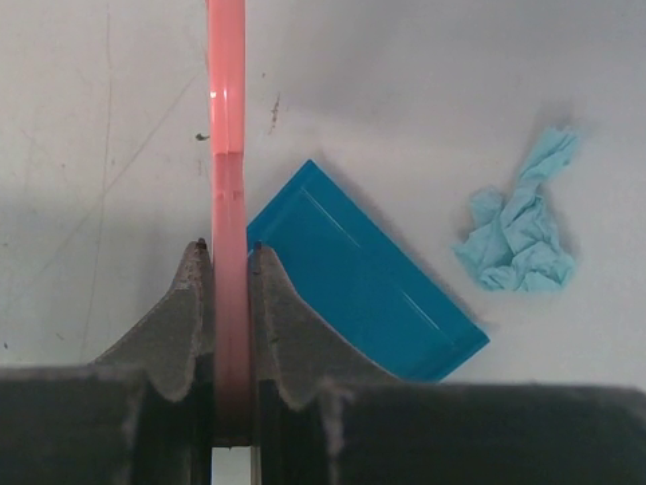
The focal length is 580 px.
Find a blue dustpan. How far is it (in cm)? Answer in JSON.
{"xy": [365, 287], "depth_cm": 30.5}
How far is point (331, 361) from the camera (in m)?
0.081
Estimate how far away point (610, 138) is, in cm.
27.5
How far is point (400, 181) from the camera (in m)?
0.308
